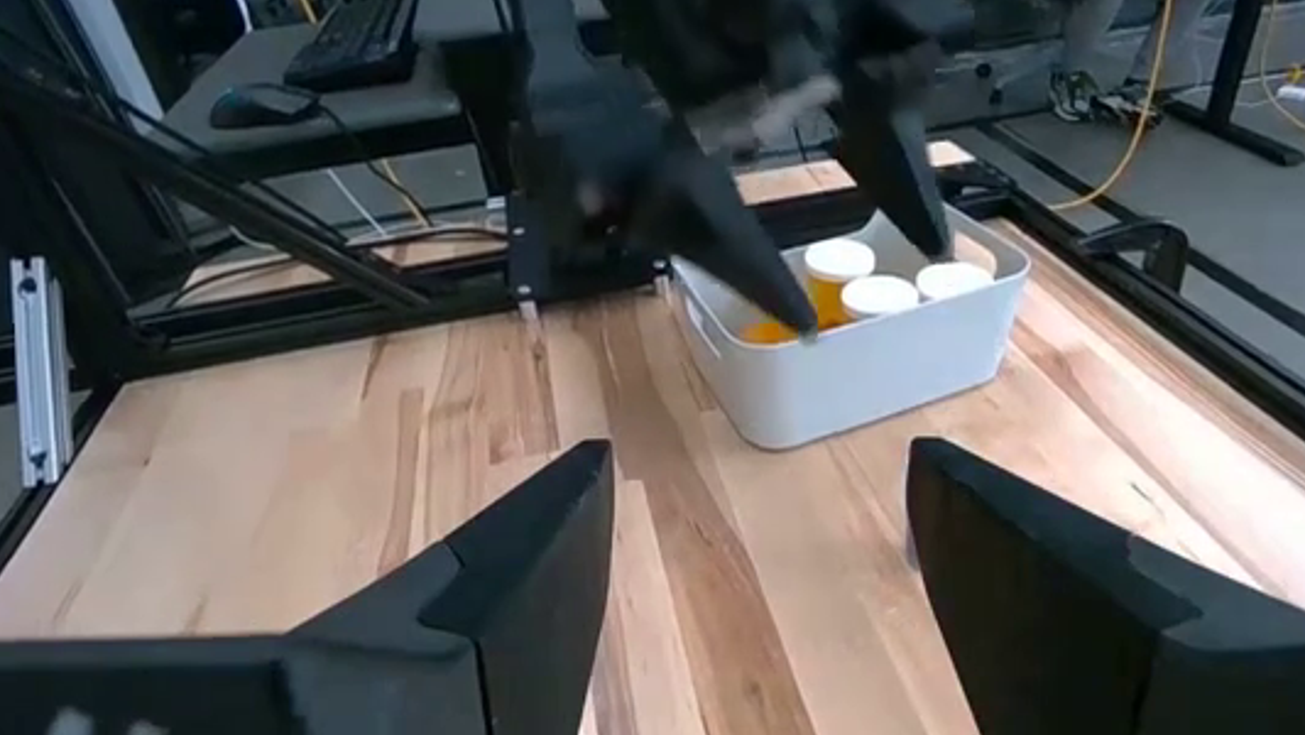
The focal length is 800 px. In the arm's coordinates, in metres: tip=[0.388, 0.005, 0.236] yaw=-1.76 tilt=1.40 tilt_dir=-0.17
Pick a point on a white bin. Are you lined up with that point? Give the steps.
White bin: at (796, 390)
Where the gripper would land, going straight down: below the image
Error right in the image ~ 0.028 m
Error up in the image ~ 0.276 m
Image right, in the arm's axes = (cos(yaw), sin(yaw)) = (cos(-1.76), sin(-1.76)) = (-0.188, -0.982)
Image up, in the arm's axes = (-sin(yaw), cos(yaw)) = (0.982, -0.188)
Move = error right * image right + error up * image up = 0.028 * (-0.188, -0.982) + 0.276 * (0.982, -0.188) = (0.266, -0.079) m
Target = tip + move = (0.388, 0.005) + (0.266, -0.079) = (0.654, -0.074) m
Distance to move = sqrt(0.266**2 + (-0.079)**2) = 0.277 m
Lined up (within 0.02 m)? 0.277 >= 0.02, so no
